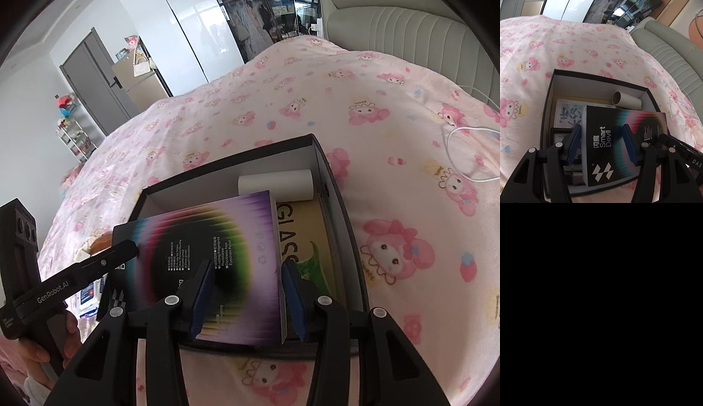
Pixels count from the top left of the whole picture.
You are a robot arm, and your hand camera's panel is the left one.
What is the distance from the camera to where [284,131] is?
397mm

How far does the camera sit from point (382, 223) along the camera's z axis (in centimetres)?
18.1

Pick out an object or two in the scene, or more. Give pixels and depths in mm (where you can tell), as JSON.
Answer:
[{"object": "storage box", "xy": [228, 162], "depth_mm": 267}, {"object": "white cable", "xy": [451, 159]}]

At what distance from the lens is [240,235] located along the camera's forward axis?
0.132 meters

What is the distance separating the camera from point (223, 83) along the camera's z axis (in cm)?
86.2

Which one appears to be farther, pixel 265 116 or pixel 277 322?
pixel 265 116

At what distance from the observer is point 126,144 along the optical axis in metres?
0.807

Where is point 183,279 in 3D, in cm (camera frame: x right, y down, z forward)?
(-4.9, 5.0, 13.6)

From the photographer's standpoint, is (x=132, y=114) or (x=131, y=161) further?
(x=132, y=114)

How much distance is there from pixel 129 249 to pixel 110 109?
10.044ft

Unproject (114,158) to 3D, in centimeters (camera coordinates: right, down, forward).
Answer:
(-68.0, -28.7, 79.4)

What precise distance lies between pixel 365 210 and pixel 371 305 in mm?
112

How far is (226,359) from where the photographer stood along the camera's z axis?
0.640 ft

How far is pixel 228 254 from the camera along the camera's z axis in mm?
130

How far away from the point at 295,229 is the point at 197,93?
958mm

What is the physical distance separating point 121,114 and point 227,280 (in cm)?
306.9

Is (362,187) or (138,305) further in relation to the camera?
(362,187)

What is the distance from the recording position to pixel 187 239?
0.146m
